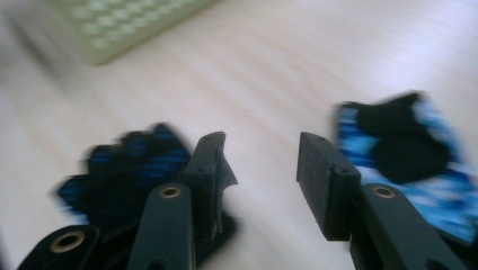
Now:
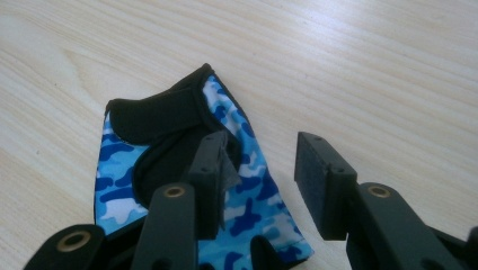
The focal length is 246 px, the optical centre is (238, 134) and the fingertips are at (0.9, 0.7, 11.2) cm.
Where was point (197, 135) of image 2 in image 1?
[414, 139]
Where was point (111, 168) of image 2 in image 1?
[352, 145]
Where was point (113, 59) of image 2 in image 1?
[328, 74]
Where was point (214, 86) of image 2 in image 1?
[426, 106]
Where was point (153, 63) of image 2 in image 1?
[359, 83]
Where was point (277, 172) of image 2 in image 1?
out of view
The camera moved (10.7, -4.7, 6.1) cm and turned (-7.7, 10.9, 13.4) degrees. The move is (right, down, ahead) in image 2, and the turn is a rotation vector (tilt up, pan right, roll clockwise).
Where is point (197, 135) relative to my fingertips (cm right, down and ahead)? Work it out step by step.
Match in image 1: (414, 139)
Lens distortion: small
With the camera's turn undone = (414, 139) rotated by (7.7, -10.9, -13.4) degrees = (347, 75)
Disparity in x = 347 - 197 = 150 px
Pixels from centre = 347 - 238 = 109 px
Depth = (focal length * move right - pixels from centre * move ahead) / disparity = (246 * 10.7 - 109 * 6.1) / 150 = (2632.2 - 664.9) / 150 = 1967.3 / 150 = 13.1 cm
Right of the camera = (x - centre x) * depth / focal length = (197 - 238) * 13.1 / 246 = -2.2 cm
Down from the camera = (y - centre y) * depth / focal length = (135 - 134) * 13.1 / 246 = 0.1 cm
From the fingertips = (right, down, depth) - fingertips = (-2.2, 0.1, 13.1) - (0.9, 0.7, 11.2) = (-3.1, -0.6, 1.9) cm
Is that point where the fingertips would close? no
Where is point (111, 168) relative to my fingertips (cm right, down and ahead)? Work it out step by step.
Match in image 1: (352, 145)
Lens distortion: small
With the camera's turn undone = (352, 145) rotated by (7.7, -10.9, -13.4) degrees = (296, 92)
Disparity in x = 296 - 111 = 185 px
Pixels from centre = 296 - 238 = 58 px
Depth = (focal length * move right - pixels from centre * move ahead) / disparity = (246 * 10.7 - 58 * 6.1) / 185 = (2632.2 - 353.8) / 185 = 2278.4 / 185 = 12.3 cm
Right of the camera = (x - centre x) * depth / focal length = (111 - 238) * 12.3 / 246 = -6.4 cm
Down from the camera = (y - centre y) * depth / focal length = (168 - 134) * 12.3 / 246 = 1.7 cm
From the fingertips = (right, down, depth) - fingertips = (-6.4, 1.7, 12.3) - (0.9, 0.7, 11.2) = (-7.3, 1.0, 1.1) cm
Is that point where the fingertips would close? no
